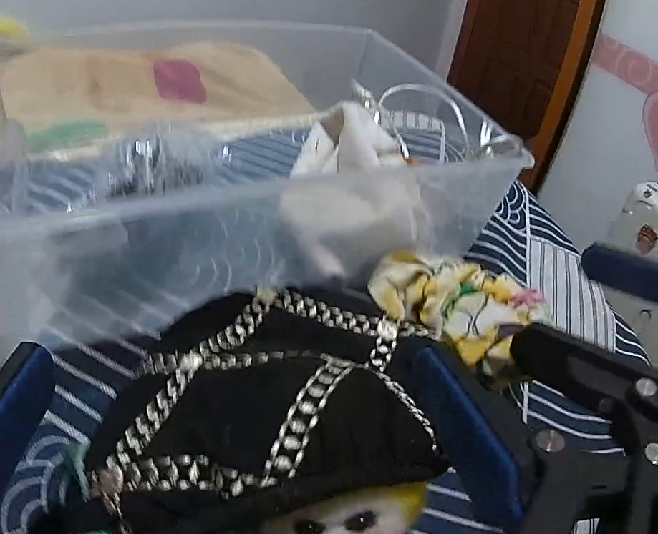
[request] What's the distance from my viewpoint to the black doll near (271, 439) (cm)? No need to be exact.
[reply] The camera is 10cm from the black doll near (271, 439).
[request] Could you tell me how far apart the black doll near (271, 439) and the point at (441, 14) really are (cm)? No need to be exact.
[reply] Somewhere around 242cm.
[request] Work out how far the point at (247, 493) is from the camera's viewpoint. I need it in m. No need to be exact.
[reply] About 0.09m from the camera.
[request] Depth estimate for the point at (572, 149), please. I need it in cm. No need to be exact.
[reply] Around 121cm.
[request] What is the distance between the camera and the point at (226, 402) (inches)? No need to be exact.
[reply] The camera is 4in from the point at (226, 402).
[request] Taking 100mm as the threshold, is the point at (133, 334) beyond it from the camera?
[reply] yes
